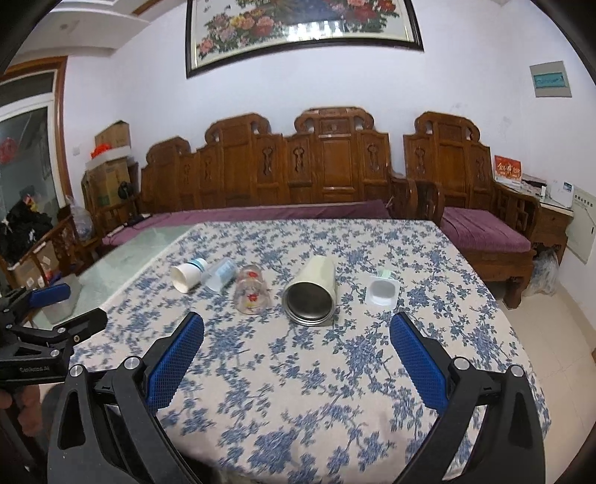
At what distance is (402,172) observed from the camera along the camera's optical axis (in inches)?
53.57

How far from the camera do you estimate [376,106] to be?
122.1 centimetres

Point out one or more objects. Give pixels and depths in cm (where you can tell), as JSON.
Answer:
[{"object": "glass", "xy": [252, 294]}, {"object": "tumbler", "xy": [312, 294], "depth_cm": 39.3}]

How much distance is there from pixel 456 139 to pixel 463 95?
380 millimetres

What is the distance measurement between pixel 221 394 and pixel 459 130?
178.7cm

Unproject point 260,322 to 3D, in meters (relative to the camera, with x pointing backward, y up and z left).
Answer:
(-0.406, -0.132, 0.067)

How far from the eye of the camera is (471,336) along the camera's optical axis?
299 mm

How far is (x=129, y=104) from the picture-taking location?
1487 millimetres

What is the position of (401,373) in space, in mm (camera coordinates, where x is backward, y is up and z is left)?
(-275, -178, -152)

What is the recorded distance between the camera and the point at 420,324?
353mm

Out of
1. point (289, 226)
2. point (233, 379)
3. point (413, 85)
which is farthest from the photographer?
point (413, 85)

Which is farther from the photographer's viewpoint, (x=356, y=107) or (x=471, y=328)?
(x=356, y=107)

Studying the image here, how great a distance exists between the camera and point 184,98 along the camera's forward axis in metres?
1.417

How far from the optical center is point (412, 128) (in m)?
1.222

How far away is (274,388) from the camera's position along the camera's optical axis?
0.919ft

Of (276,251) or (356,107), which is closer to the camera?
(276,251)

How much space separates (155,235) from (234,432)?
3.119 ft

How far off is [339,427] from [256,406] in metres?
0.113
